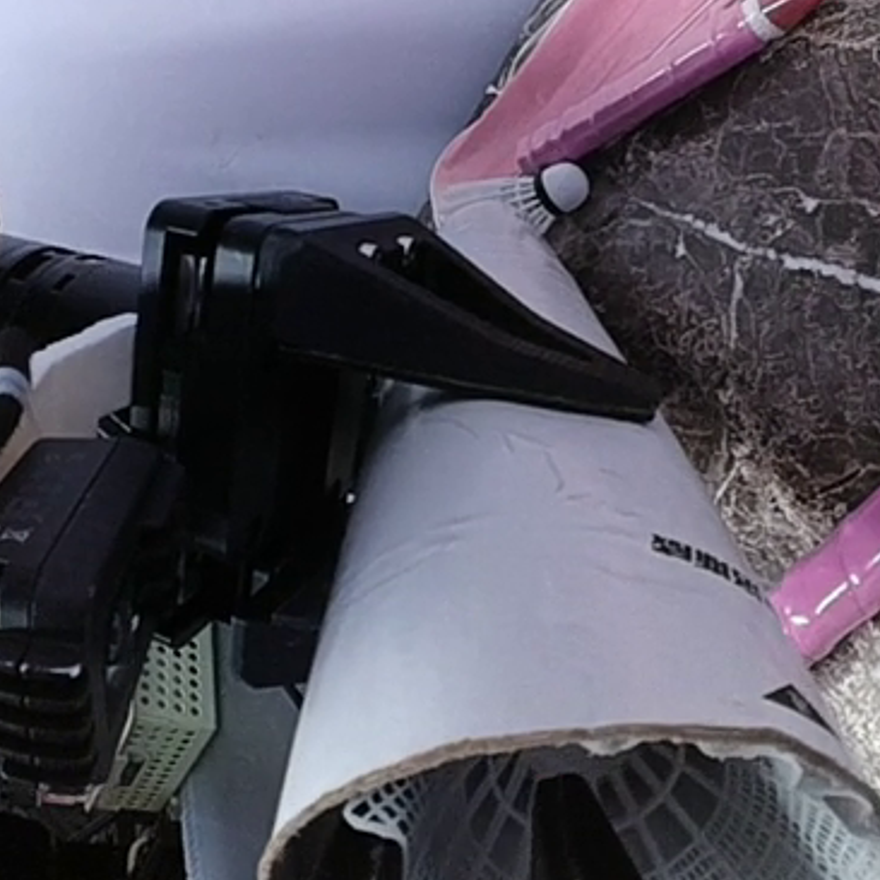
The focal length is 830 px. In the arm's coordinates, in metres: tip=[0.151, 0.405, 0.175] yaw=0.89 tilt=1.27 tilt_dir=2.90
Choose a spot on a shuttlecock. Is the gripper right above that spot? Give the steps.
Shuttlecock: at (729, 864)
Spot straight below the gripper: (642, 813)
Error right in the picture ≈ 0.012 m
Error up in the picture ≈ -0.010 m
Picture right, in the arm's axes = (cos(yaw), sin(yaw)) = (cos(0.89), sin(0.89)) = (0.629, 0.777)
Picture up, in the arm's axes = (-sin(yaw), cos(yaw)) = (-0.777, 0.629)
Move = error right × picture right + error up × picture up = 0.012 × (0.629, 0.777) + (-0.010) × (-0.777, 0.629) = (0.015, 0.003) m
Target = tip + move = (0.151, 0.405) + (0.015, 0.003) = (0.166, 0.408) m
Distance to move = √(0.015² + 0.003²) = 0.015 m
Lined up (within 0.02 m)? 0.015 < 0.02, so yes
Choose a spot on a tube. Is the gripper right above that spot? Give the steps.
Tube: at (518, 583)
Spot straight below the gripper: (642, 813)
Error right in the picture ≈ 0.017 m, ignoring height (the point only appears left of the landing spot because of the viewpoint)
Error up in the picture ≈ 0.024 m
Picture right, in the arm's axes = (cos(yaw), sin(yaw)) = (cos(0.89), sin(0.89)) = (0.629, 0.777)
Picture up, in the arm's axes = (-sin(yaw), cos(yaw)) = (-0.777, 0.629)
Move = error right × picture right + error up × picture up = 0.017 × (0.629, 0.777) + 0.024 × (-0.777, 0.629) = (-0.008, 0.028) m
Target = tip + move = (0.151, 0.405) + (-0.008, 0.028) = (0.143, 0.433) m
Distance to move = √((-0.008)² + 0.028²) = 0.029 m
Lined up (within 0.02 m)? 0.029 ≥ 0.02, so no
